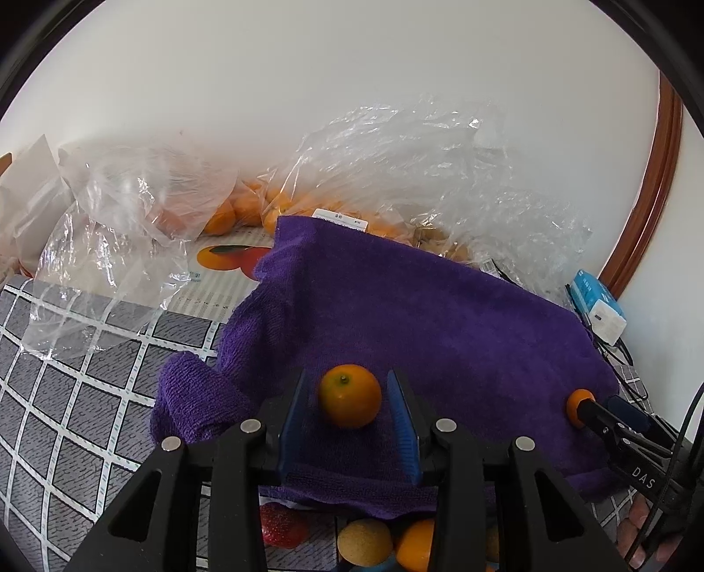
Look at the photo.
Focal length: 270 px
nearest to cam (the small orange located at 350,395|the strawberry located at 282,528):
strawberry
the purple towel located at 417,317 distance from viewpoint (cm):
21.9
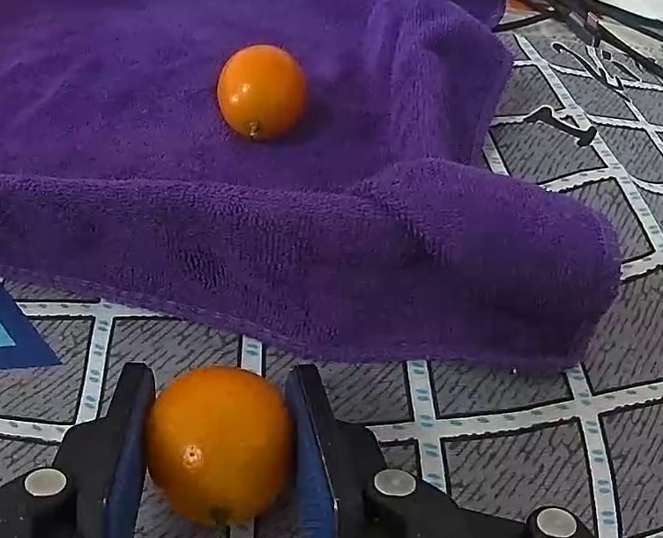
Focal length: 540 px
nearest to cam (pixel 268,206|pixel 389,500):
pixel 389,500
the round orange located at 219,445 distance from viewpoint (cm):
9.1
